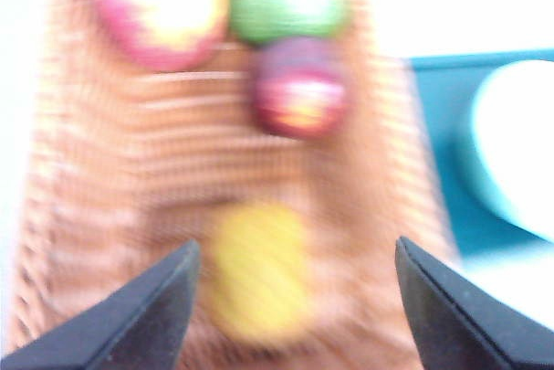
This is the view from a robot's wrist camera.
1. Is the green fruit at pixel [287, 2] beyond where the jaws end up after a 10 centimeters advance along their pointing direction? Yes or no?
yes
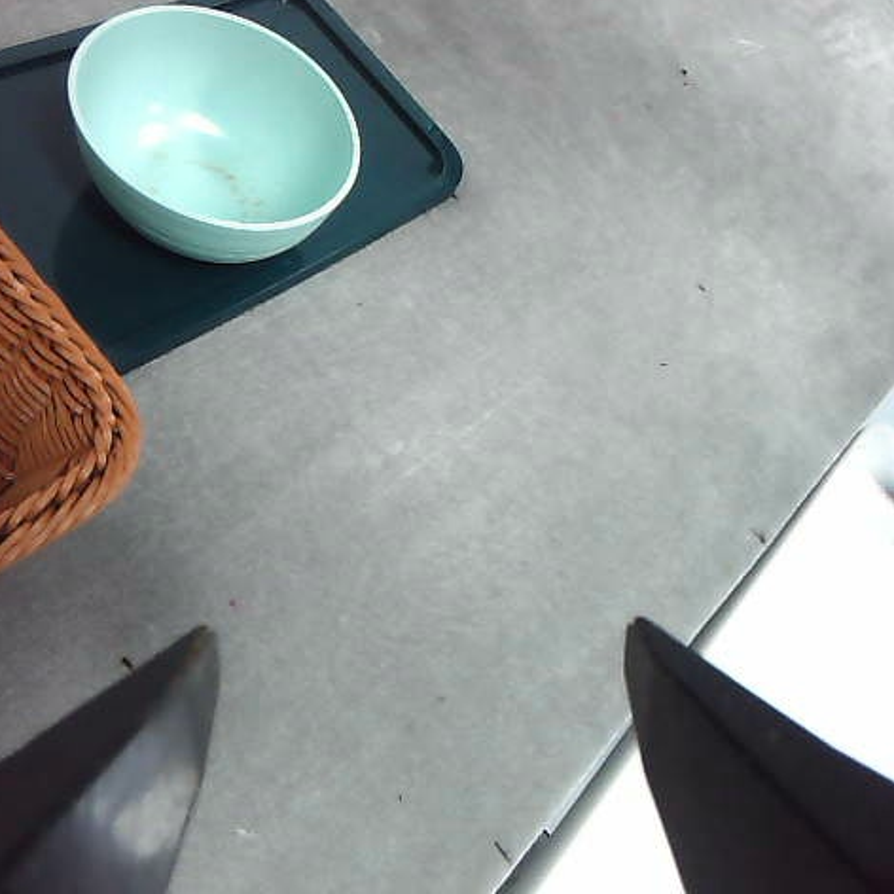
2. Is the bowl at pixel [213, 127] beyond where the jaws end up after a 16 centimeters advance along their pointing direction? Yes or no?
yes
